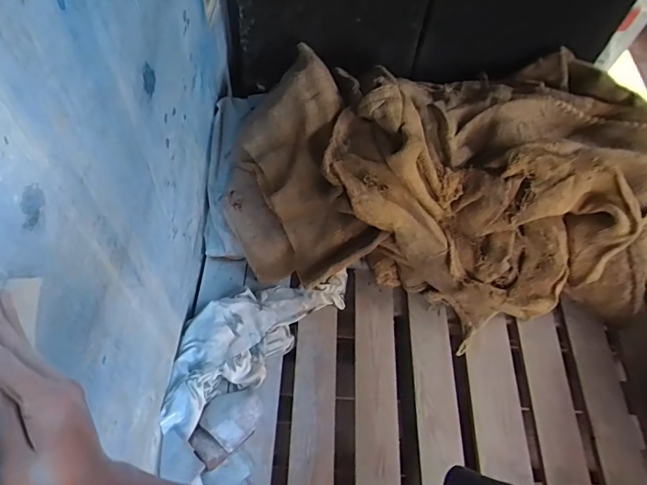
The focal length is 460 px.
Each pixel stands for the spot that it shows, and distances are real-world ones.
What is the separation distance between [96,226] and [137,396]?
0.293 m

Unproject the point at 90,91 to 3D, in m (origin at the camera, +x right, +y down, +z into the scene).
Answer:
(-0.241, -0.156, 0.474)

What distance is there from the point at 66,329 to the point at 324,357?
557 mm

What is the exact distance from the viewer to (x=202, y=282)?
0.998m

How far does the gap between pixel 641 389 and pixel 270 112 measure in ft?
3.147

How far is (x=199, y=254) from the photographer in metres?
0.990

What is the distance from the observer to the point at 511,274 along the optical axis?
0.896 meters

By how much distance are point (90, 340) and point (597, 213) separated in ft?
2.813

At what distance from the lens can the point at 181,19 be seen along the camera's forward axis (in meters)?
0.751

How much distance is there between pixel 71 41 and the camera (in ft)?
1.428

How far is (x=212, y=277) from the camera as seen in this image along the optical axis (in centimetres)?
100.0

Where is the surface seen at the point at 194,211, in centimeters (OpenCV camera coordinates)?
(-26.1, -6.3, 93.2)

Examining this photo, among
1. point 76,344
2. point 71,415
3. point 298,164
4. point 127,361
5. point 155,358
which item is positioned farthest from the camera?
point 298,164

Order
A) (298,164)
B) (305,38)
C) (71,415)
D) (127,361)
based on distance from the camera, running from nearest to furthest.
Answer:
(71,415), (127,361), (298,164), (305,38)

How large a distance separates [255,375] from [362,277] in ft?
1.019

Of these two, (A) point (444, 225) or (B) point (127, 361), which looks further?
(A) point (444, 225)

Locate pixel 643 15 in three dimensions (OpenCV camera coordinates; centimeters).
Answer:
(92.3, -65.6, 134.4)

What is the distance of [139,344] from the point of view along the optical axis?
0.666 meters

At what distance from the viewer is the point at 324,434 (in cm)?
85.0

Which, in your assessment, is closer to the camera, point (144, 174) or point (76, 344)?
point (76, 344)

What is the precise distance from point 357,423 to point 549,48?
87.8 centimetres

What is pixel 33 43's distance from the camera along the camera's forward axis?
37.9 centimetres
